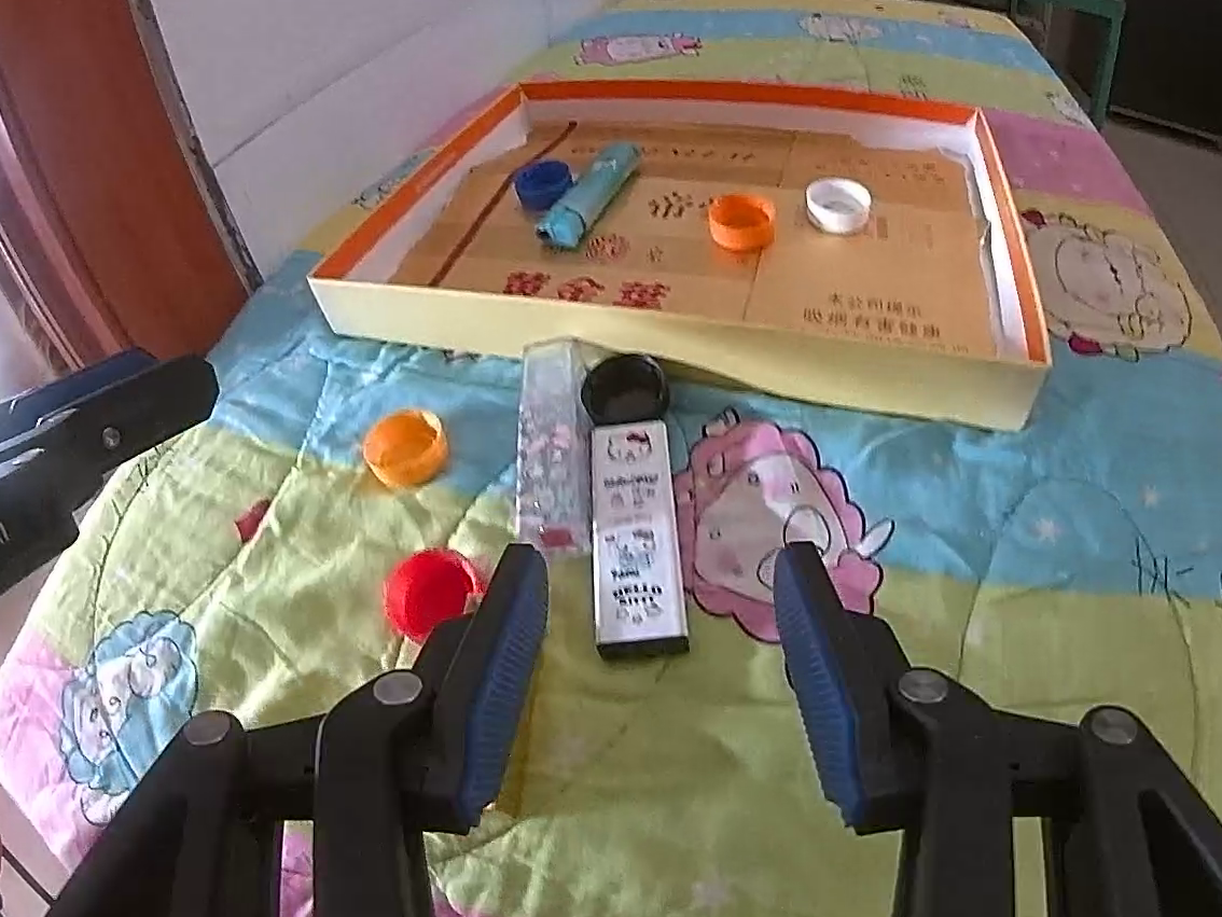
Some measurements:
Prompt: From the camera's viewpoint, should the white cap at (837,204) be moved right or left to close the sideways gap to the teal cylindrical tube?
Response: left

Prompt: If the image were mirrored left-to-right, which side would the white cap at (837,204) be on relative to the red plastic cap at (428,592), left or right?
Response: left

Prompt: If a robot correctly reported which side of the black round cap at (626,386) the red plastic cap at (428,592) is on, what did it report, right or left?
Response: left

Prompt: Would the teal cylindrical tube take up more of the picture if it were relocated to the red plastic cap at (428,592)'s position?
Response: yes

